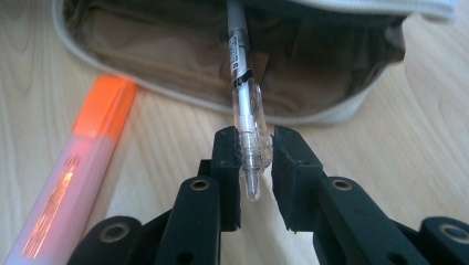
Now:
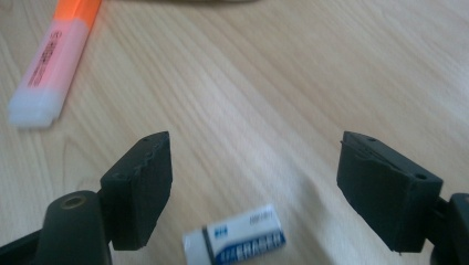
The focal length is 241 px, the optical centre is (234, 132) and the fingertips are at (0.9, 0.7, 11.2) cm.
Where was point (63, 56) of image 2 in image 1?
[75, 201]
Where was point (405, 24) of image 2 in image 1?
out of view
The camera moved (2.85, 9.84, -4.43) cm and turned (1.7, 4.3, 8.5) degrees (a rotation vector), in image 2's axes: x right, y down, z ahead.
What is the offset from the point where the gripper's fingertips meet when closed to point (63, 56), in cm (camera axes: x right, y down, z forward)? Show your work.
In image 1: (75, 201)
Lens distortion: small
Corrected for the turn = (75, 201) rotated by (-1.7, -4.3, -8.5) degrees = (59, 238)
Disparity in y = 238 - 56 = 182 px
Pixels from centre = 238 - 132 = 106 px
Depth = (focal length * move down - pixels from centre * move ahead) / disparity = (241 * 9.84 - 106 * (-4.43)) / 182 = (2371.44 - (-469.58)) / 182 = 2841.02 / 182 = 15.6 cm
Right of the camera = (x - centre x) * depth / focal length = (63 - 234) * 15.6 / 241 = -11.1 cm
Down from the camera = (y - centre y) * depth / focal length = (56 - 132) * 15.6 / 241 = -4.9 cm
Offset = (right, down, depth) - fingertips = (-11.1, -4.9, 15.6) - (0.9, 0.7, 11.2) = (-12.0, -5.6, 4.4) cm
If I closed now, would that point be between the fingertips? no
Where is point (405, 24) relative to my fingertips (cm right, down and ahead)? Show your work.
In image 1: out of view, so can't triangulate
Depth: about 17.5 cm
Right of the camera: about 12.6 cm
Down from the camera: about -7.9 cm
Offset = (right, down, depth) - fingertips = (12.6, -7.9, 17.5) - (0.9, 0.7, 11.2) = (11.7, -8.6, 6.3) cm
If I closed now, would that point be between the fingertips? no
